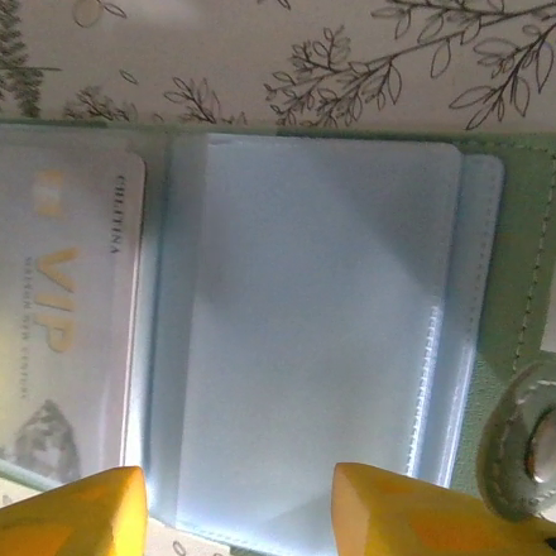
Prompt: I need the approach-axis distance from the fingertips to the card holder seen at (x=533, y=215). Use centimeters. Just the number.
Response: 1.9

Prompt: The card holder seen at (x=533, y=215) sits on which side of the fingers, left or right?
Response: right

